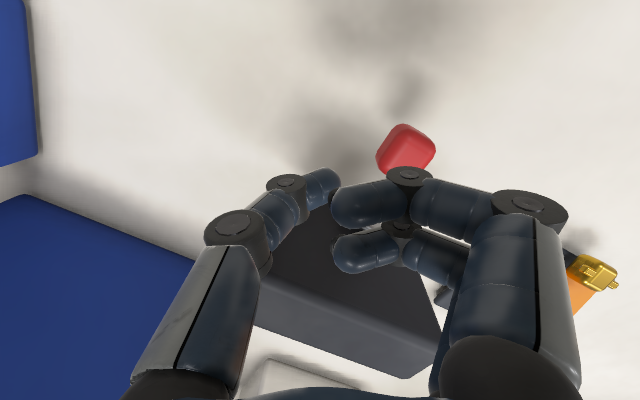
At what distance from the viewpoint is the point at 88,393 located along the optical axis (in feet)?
0.75

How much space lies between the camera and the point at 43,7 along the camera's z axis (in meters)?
0.23

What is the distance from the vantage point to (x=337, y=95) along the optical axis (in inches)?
10.05

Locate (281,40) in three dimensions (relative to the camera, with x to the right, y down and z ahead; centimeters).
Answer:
(-3.7, -15.3, 23.4)

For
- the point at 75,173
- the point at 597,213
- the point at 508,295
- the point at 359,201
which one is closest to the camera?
the point at 508,295

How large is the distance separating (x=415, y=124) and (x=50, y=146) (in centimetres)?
44.5

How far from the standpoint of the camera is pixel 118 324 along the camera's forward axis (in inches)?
10.90

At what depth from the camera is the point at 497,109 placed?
0.25m

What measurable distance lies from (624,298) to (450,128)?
40.9 cm

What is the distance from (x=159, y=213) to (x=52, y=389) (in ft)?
0.65

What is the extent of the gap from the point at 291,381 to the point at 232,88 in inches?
21.64

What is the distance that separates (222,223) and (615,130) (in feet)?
1.28

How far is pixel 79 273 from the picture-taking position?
29.7 cm

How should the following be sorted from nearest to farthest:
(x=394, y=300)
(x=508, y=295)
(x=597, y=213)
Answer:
(x=508, y=295), (x=394, y=300), (x=597, y=213)

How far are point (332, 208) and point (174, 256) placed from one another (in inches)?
14.77

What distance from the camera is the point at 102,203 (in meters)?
0.35

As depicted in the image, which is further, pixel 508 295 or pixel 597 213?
pixel 597 213

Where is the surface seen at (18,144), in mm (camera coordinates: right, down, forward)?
(-345, -63, 279)

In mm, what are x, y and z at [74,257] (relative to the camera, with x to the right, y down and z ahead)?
(-309, 72, 307)

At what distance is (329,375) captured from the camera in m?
0.54

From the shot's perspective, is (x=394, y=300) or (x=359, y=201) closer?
(x=359, y=201)

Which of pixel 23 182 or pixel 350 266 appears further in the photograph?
pixel 23 182

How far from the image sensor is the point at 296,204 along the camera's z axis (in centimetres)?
10.4
